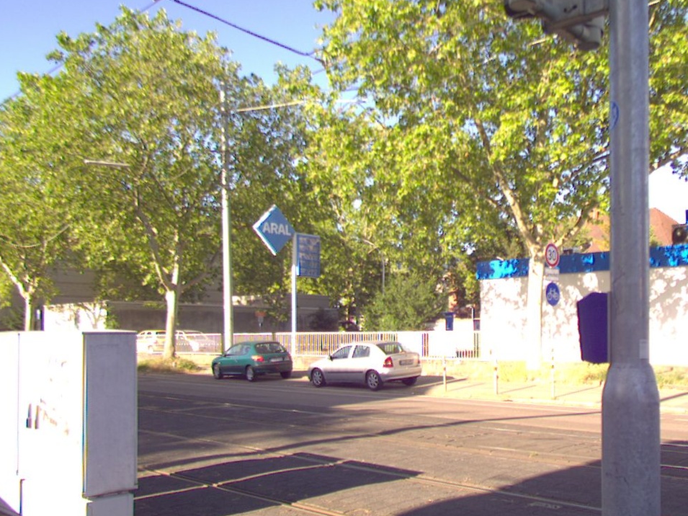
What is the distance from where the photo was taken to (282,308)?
52.1m

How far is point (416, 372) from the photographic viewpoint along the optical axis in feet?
70.1

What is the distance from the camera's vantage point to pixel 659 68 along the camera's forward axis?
1.90 metres

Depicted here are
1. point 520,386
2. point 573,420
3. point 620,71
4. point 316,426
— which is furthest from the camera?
point 520,386

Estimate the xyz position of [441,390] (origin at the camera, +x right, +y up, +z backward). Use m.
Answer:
(2.81, -3.70, -20.28)

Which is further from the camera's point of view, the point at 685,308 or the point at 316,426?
the point at 685,308

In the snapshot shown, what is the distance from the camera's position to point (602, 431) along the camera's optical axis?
958 cm

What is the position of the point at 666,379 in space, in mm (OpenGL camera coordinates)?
(8328, -3014, -17540)

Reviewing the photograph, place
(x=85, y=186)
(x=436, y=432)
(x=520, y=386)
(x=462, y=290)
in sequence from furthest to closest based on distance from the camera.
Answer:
(x=462, y=290) > (x=85, y=186) > (x=520, y=386) > (x=436, y=432)

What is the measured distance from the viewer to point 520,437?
9.05 meters

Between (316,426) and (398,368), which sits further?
(398,368)

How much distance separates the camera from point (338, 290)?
65.5m

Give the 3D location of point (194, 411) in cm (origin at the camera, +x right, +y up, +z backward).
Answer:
(-274, -279, -1369)

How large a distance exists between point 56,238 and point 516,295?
25.9m

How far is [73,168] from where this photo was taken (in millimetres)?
30571

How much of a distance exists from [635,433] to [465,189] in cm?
1485

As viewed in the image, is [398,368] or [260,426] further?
[398,368]

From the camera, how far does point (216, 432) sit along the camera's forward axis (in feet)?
34.1

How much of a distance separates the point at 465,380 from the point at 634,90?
69.9ft

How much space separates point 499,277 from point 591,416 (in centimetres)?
1533

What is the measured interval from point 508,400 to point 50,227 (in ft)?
100

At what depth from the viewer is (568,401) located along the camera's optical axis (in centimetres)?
1640

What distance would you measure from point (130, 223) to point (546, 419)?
30.2m
